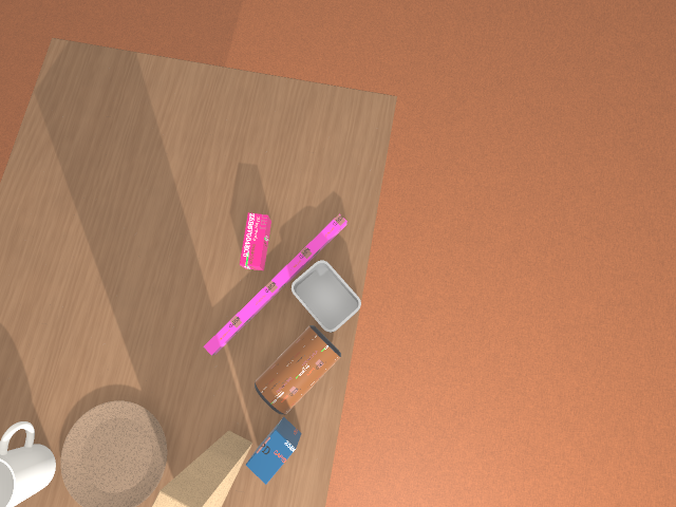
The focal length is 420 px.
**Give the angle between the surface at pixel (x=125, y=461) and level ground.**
0°

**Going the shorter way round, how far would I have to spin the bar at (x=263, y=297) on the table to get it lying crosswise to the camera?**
45°

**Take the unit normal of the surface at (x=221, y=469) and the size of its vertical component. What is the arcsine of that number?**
0°

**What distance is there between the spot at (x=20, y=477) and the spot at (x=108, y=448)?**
4 in

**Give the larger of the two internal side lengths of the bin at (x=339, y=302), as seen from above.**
4 in

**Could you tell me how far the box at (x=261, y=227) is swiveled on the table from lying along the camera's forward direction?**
6°

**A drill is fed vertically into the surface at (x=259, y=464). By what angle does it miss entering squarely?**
0°

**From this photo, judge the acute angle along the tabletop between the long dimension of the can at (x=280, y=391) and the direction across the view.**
46°

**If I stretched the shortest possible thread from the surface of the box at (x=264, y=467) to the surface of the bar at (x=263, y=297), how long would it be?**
6 in

